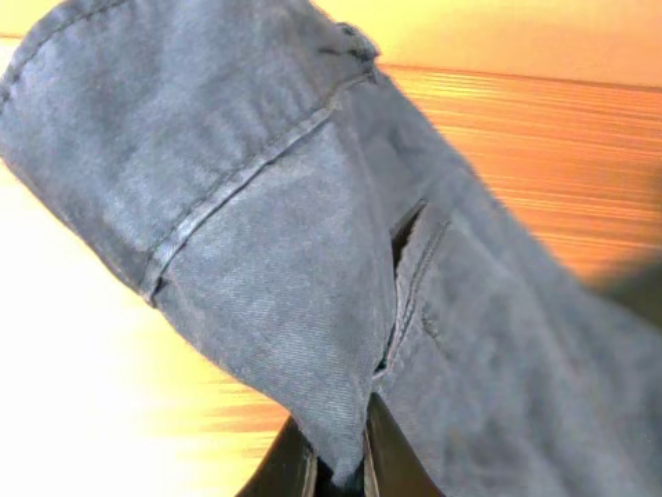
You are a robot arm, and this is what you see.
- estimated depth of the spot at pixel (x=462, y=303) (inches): 10
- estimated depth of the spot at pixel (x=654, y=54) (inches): 12
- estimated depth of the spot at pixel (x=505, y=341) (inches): 10
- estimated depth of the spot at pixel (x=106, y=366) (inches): 9
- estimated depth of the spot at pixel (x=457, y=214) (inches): 11
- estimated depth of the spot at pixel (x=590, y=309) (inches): 10
